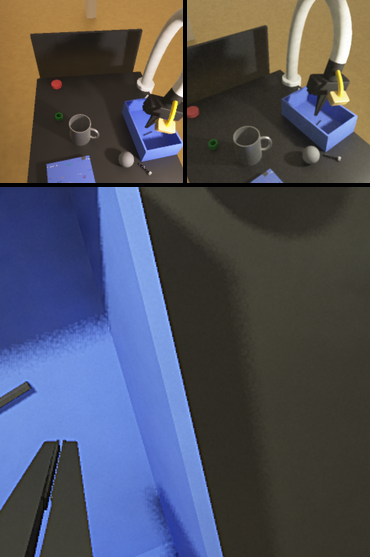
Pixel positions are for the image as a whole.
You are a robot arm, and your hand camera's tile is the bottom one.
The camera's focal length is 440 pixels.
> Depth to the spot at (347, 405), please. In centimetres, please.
The spot at (347, 405) appears at a camera distance of 29cm.
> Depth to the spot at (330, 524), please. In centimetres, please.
The spot at (330, 524) appears at a camera distance of 32cm.
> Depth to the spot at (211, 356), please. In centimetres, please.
The spot at (211, 356) appears at a camera distance of 24cm.
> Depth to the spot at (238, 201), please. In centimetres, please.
The spot at (238, 201) appears at a camera distance of 21cm.
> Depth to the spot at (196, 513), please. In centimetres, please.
The spot at (196, 513) appears at a camera distance of 16cm.
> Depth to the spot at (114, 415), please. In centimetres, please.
The spot at (114, 415) appears at a camera distance of 22cm.
